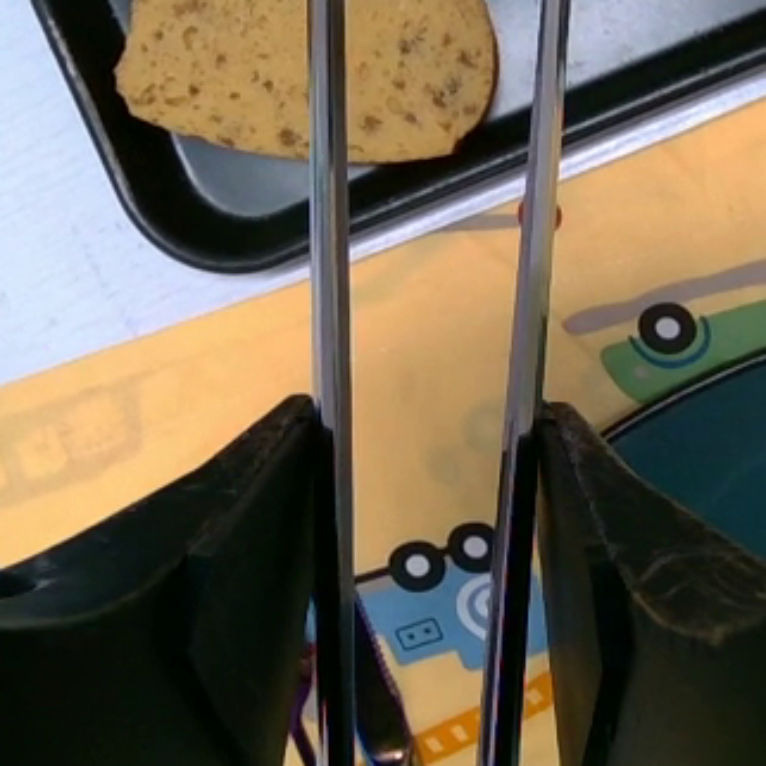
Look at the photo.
Q1. If someone accidentally deleted half the image and the bread at [212, 63] vanished, which half went, right or left? Format: JSON
A1. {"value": "left"}

Q2. If the bread at [212, 63] must end up exactly halfway across the photo, which way does it travel, right or left? Format: JSON
A2. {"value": "right"}

